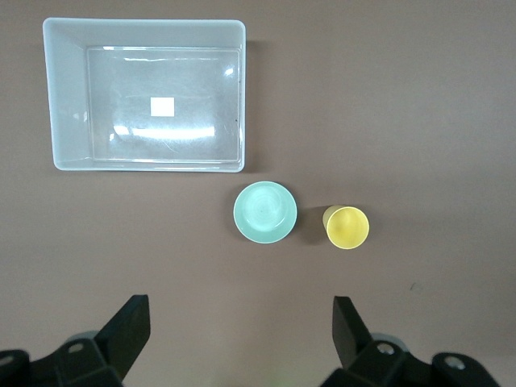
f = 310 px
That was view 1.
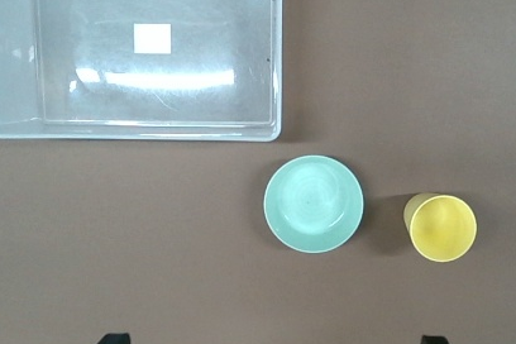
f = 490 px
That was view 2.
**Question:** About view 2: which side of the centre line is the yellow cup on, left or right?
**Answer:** right

